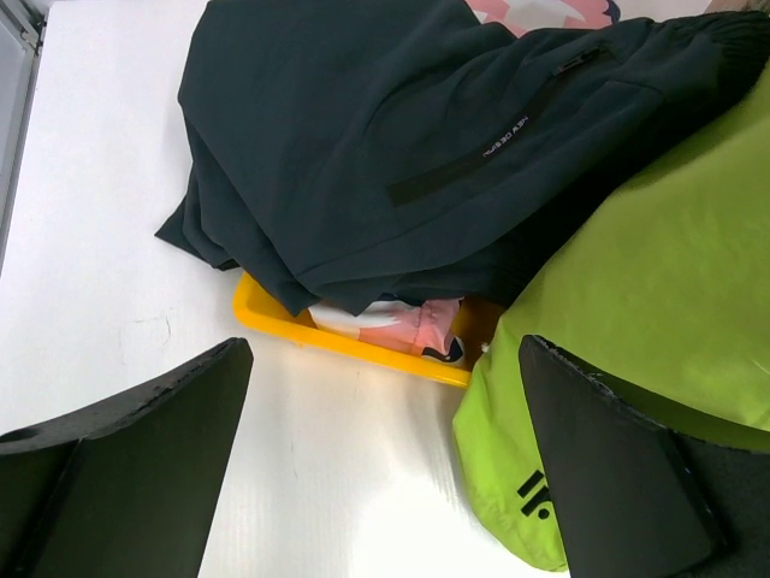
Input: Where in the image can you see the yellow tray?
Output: (350,342)
